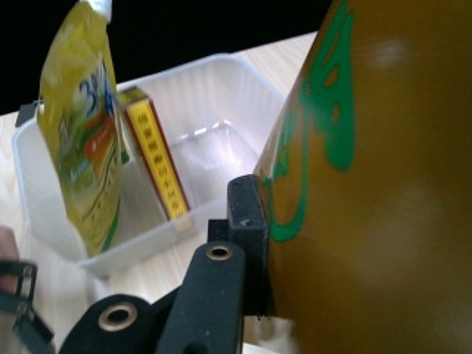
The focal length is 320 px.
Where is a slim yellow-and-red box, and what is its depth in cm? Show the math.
Pixel: (155, 152)
Opposite edges: (143, 157), (167, 148)
Apparent span = sqrt((167 - 143)**2 + (157 - 148)**2) = 26 px
Physical span ~ 2.0 cm
Depth = focal length * physical span / apparent span = 320 * 2.0 / 26 = 24.6 cm
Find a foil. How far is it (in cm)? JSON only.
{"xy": [415, 183], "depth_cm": 4.1}
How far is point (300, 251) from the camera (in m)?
0.066
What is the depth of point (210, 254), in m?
0.073
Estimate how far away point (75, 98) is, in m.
0.202
